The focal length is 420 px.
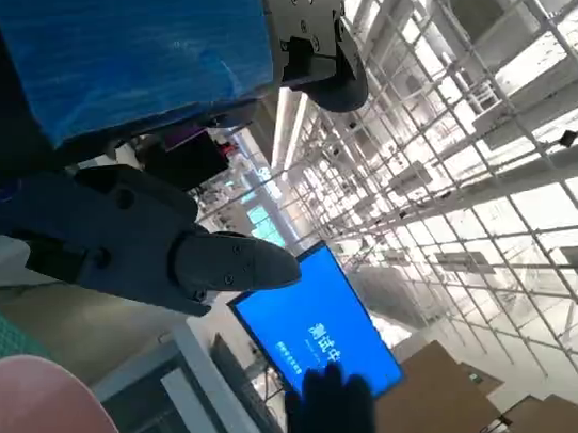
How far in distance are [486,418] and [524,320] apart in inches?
49.67

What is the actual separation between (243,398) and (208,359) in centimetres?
18.0

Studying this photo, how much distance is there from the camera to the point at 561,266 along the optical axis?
122.31 inches

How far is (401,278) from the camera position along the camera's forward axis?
5.244m

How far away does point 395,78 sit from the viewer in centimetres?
371.8

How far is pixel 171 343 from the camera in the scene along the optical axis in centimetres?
114.0

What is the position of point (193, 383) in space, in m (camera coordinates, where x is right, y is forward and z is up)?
(-0.243, 1.068, -0.425)

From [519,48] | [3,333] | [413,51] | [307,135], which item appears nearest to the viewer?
[3,333]

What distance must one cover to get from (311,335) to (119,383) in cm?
55.3

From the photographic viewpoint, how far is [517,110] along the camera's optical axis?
8.636 ft

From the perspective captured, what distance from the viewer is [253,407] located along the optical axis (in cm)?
118.6

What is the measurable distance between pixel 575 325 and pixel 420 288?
1.967m

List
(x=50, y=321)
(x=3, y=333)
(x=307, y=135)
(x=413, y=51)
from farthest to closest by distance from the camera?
1. (x=307, y=135)
2. (x=413, y=51)
3. (x=50, y=321)
4. (x=3, y=333)

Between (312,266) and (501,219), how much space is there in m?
2.817

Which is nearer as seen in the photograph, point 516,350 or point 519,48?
point 519,48

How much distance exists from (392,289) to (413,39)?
10.149 ft

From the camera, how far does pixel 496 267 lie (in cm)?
387.5

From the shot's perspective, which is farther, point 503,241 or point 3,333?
point 503,241

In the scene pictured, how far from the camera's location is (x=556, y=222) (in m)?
2.938

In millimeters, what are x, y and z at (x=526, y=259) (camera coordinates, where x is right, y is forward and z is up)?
(1948, 3445, -354)

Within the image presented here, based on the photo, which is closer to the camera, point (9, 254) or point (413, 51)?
point (9, 254)

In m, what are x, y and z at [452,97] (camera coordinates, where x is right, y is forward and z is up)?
(1.254, 3.186, 0.912)

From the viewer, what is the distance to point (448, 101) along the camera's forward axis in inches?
126.67
